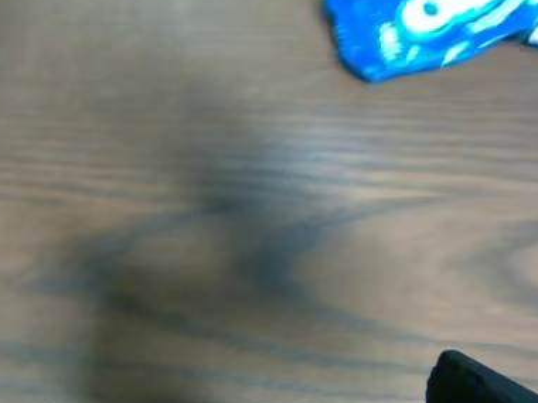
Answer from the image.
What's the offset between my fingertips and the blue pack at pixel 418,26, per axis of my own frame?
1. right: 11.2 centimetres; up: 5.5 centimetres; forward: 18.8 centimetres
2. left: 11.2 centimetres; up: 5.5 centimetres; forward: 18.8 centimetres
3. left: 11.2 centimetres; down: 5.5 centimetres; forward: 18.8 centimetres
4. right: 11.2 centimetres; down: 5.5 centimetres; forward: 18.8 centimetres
1
